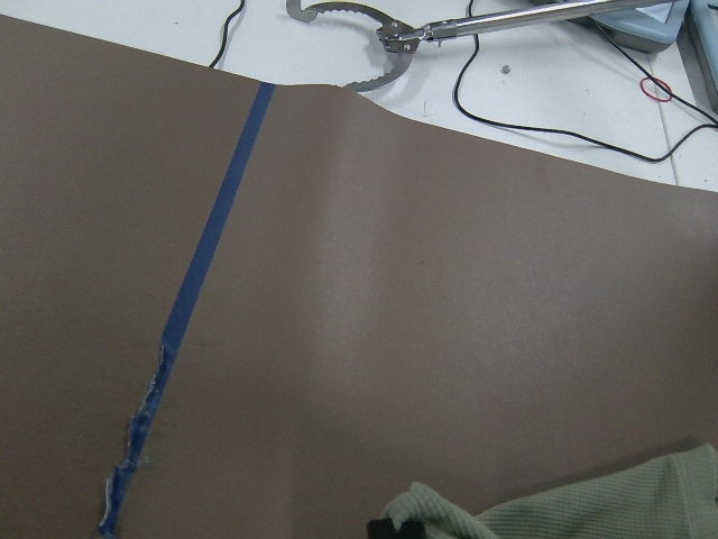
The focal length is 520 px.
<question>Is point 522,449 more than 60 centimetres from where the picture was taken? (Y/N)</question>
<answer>N</answer>
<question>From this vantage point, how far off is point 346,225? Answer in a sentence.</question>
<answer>The depth is 31 centimetres.</answer>
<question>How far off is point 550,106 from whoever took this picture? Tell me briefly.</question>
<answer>Somewhere near 58 centimetres.</answer>
